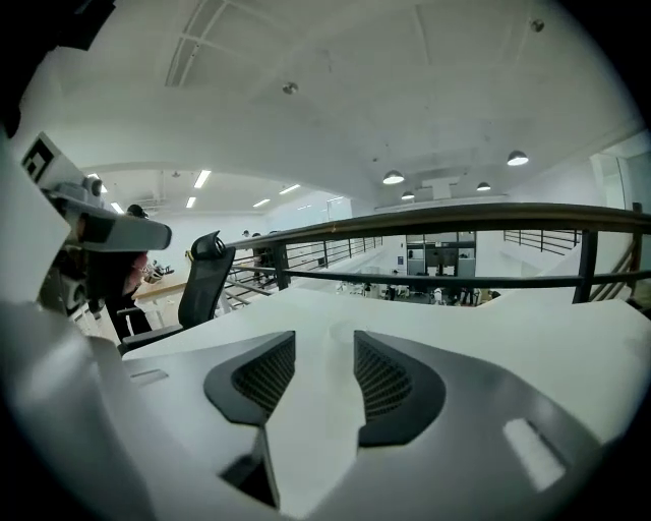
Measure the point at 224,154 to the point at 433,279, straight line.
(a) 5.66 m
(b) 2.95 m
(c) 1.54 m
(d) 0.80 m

(b) 2.95 m

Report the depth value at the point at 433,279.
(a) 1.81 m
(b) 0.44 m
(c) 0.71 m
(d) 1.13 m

(b) 0.44 m

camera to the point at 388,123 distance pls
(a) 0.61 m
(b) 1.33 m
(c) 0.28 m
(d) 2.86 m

(d) 2.86 m

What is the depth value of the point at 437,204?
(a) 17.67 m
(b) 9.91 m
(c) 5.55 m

(c) 5.55 m

